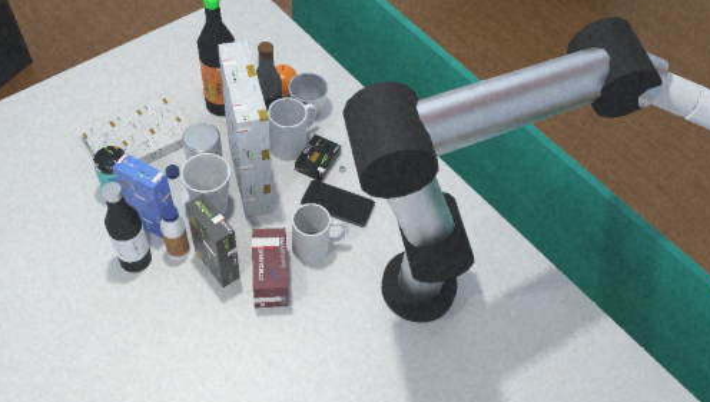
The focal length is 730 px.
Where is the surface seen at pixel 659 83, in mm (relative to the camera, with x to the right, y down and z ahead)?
(464, -179, 1108)

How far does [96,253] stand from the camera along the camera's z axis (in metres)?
1.38

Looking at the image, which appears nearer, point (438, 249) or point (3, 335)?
point (438, 249)

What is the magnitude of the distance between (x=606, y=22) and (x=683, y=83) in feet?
0.51

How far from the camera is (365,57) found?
6.064ft

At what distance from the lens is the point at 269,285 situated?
4.214ft

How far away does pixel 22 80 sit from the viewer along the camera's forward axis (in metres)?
2.44

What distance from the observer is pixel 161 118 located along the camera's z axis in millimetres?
1536

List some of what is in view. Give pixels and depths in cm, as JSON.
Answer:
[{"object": "bottle", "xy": [125, 231], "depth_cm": 124.7}, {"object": "phone", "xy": [339, 202], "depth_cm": 147.7}, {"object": "box", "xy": [214, 239], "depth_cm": 122.2}]

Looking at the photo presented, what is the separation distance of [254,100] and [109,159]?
33.1 cm

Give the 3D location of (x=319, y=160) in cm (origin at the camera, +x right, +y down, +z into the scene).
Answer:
(-7.3, -8.3, 150.7)

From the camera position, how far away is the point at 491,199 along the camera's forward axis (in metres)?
1.73

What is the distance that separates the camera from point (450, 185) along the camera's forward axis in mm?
1532

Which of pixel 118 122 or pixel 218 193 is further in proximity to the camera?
pixel 118 122

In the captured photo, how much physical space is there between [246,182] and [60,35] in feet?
5.21

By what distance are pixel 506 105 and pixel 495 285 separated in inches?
19.64

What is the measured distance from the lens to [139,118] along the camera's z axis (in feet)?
5.02

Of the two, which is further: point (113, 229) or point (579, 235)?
point (579, 235)
